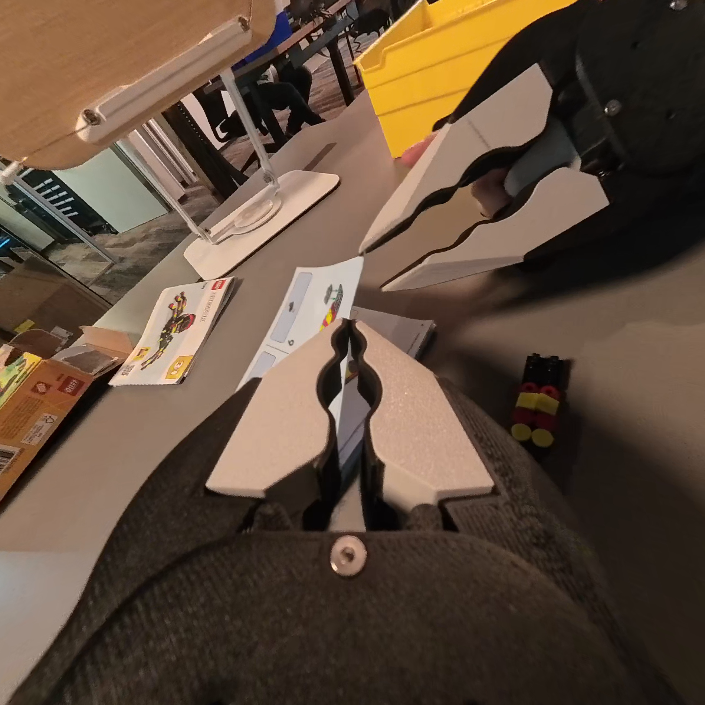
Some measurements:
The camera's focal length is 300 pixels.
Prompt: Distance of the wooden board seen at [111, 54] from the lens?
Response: 27.6 centimeters

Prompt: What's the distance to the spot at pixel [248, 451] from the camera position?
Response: 7.2 centimeters

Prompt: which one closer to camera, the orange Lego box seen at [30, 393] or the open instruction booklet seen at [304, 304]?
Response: The open instruction booklet

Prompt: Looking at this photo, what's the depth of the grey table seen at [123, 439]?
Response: 25.1 centimeters

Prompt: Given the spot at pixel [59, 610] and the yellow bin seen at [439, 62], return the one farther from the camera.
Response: The yellow bin seen at [439, 62]

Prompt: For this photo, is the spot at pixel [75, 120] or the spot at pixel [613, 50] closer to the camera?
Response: The spot at pixel [613, 50]

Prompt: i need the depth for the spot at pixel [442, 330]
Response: 19.7 centimeters

